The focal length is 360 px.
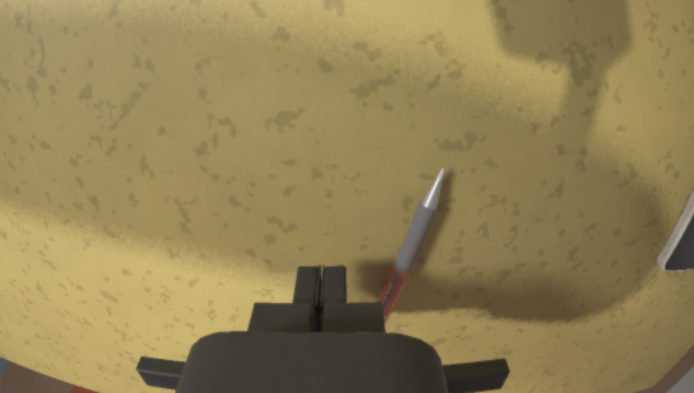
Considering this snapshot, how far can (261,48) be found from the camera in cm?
10.7

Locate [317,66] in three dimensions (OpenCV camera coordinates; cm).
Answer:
(-0.9, -4.2, 11.1)

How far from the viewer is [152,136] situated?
0.393 feet

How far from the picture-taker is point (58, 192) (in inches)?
5.07

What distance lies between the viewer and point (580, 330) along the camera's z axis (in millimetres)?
195

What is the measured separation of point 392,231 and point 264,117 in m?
0.067

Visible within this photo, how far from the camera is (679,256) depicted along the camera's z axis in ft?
0.511

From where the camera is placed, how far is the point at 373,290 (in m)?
0.163

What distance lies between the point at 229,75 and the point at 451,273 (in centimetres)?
12.4

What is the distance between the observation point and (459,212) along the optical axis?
0.142 meters

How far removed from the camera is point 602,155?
130 mm

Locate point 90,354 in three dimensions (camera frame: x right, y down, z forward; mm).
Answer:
(-180, 109, 194)

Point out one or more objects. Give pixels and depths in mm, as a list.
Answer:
- pen [411,245]: 141 mm

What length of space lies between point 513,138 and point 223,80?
4.13 inches
